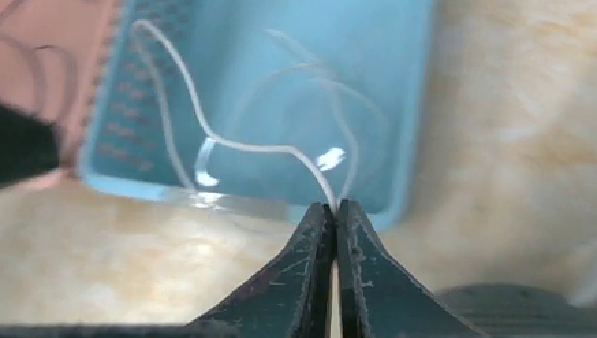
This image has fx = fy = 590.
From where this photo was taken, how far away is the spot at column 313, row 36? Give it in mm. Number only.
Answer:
456
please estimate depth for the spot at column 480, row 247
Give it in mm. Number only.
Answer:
386
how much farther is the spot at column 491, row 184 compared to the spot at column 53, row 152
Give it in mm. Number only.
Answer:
219
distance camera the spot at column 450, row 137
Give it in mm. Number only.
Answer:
409
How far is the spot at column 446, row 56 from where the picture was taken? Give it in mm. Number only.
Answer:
423
